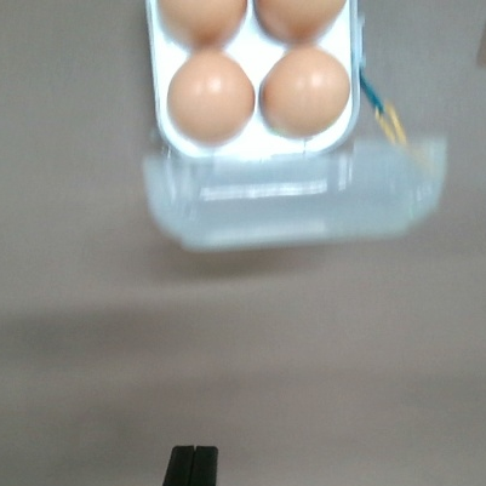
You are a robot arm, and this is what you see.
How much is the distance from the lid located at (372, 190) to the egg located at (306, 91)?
5cm.
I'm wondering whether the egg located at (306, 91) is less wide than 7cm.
Yes.
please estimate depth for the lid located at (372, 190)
21cm.
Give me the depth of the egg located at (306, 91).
21cm.
